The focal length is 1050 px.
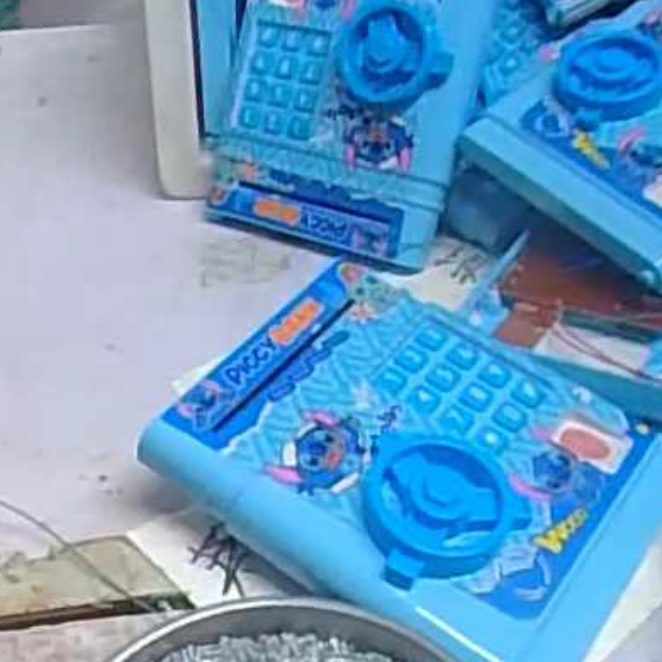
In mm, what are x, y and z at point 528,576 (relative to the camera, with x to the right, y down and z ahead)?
(63, 79, 341)

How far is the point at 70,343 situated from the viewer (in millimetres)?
491

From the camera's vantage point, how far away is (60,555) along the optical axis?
37.2 centimetres

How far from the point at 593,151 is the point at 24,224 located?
30.8 cm

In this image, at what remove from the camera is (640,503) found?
377 mm

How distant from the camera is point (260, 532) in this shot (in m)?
0.348

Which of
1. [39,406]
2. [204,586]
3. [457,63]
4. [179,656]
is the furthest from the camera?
[457,63]

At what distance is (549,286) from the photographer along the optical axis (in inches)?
18.98

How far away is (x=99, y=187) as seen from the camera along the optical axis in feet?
2.032

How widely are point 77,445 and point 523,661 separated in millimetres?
198

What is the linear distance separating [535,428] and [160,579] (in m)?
0.147

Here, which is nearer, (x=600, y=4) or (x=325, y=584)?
(x=325, y=584)

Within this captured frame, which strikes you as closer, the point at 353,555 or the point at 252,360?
the point at 353,555

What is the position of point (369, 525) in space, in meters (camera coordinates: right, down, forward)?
(0.012, 0.064, 0.342)

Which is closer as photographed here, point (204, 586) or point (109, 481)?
point (204, 586)

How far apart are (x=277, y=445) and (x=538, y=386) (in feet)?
0.352

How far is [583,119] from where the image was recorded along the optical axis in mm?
486

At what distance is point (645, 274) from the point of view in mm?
445

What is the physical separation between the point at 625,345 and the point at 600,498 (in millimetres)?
100

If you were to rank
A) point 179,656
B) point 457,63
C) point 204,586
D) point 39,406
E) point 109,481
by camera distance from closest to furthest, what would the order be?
point 179,656
point 204,586
point 109,481
point 39,406
point 457,63

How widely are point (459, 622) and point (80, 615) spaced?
13.0 cm

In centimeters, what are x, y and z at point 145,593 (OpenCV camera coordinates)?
(-6.5, 9.2, 36.0)

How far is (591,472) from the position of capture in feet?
1.238
